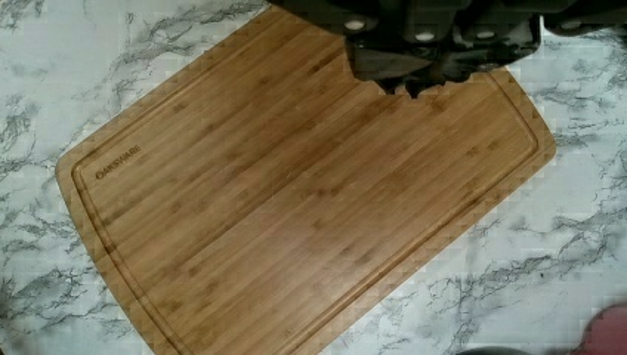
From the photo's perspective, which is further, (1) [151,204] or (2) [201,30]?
(2) [201,30]

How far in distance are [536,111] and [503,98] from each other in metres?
0.034

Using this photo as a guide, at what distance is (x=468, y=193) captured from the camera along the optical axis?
0.428 metres

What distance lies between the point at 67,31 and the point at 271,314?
14.12 inches

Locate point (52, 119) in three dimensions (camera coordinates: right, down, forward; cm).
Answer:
(-26.8, -5.4, 45.9)

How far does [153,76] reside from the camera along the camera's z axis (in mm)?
464

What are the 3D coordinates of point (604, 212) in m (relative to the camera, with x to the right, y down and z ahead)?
(0.269, 0.038, 0.434)

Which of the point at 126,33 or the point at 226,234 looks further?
the point at 126,33

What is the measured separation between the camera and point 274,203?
1.408 ft

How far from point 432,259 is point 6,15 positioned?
50.9 centimetres

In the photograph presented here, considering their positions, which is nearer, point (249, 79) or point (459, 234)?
point (459, 234)

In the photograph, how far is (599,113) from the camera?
1.487 ft

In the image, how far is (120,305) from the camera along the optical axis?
41.9 cm

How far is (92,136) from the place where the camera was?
0.453m

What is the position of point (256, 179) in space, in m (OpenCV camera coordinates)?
(-0.061, 0.007, 0.434)

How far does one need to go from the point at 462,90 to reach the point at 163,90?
0.296 metres

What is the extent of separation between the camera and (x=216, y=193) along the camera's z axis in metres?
0.434

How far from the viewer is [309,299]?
1.359ft

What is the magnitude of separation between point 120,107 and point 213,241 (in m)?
0.168

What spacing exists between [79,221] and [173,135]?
12.0cm

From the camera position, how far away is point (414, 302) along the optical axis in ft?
1.379
